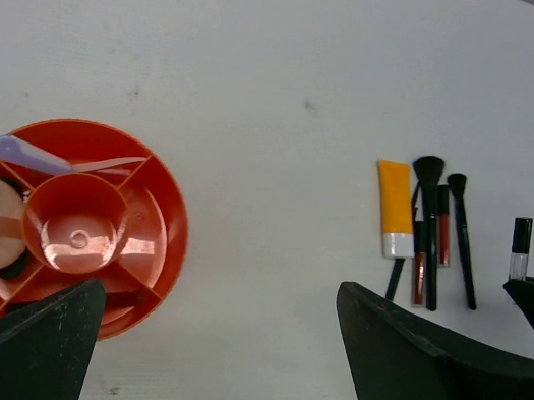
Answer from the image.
<question>To bring the white cap seen at (398, 243) to the black cap seen at (518, 248), is the motion to the right or to the left in the image?</question>
<answer>Right.</answer>
<question>I need to know whether the orange-white tube is narrow enough for fingers that open to 4 inches. Is it?</question>
<answer>Yes.</answer>
<question>With the orange-white tube as reference, answer right or left: where is the black cap seen at (518, 248) in the image?</question>
<answer>Right.</answer>
<question>Against the orange-white tube, is the black cap seen at (518, 248) down or up in the picture?</question>
<answer>Down.</answer>
<question>Tell me whether the white cap seen at (398, 243) needs to go down or up in the image to reach the orange-white tube.</question>
<answer>Up.</answer>
